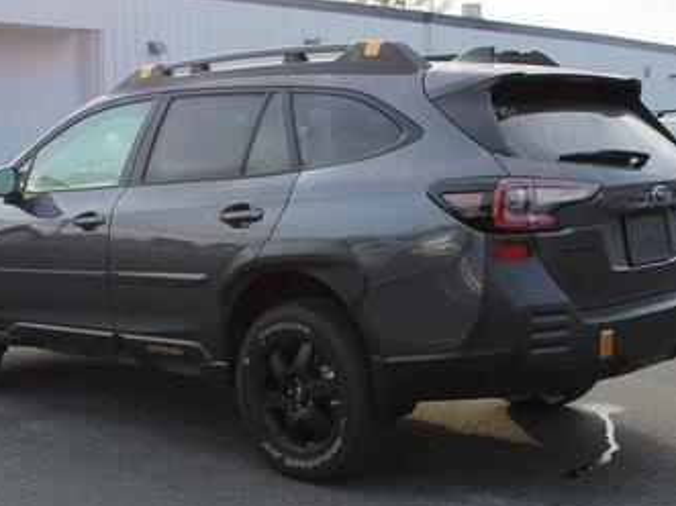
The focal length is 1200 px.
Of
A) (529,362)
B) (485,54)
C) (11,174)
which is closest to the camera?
(529,362)

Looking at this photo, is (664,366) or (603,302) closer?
(603,302)

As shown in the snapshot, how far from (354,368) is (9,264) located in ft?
8.18

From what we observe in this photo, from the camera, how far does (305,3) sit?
27.9 meters

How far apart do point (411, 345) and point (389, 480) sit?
812 mm

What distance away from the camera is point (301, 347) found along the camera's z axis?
5208 millimetres

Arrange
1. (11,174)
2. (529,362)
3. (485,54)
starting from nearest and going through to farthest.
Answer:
(529,362), (485,54), (11,174)

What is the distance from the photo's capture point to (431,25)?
1257 inches

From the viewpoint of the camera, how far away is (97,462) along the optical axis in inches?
222

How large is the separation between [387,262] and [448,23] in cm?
2869

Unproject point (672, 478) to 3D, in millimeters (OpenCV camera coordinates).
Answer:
(1485, 1001, 5299)

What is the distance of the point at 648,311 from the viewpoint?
5.09 meters

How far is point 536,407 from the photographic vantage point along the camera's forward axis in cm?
645

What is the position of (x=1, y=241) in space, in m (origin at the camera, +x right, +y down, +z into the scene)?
(-1.87, -0.06, 6.62)

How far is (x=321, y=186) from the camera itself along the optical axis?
515 centimetres

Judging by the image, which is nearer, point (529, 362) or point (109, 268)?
point (529, 362)

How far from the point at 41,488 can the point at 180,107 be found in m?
2.01

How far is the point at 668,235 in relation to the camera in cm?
537

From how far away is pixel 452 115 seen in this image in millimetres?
4959

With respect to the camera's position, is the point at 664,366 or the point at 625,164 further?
the point at 664,366

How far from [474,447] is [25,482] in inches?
84.0

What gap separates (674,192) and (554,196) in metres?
0.93

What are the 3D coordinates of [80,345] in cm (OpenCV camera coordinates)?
(-136, 49, 627)
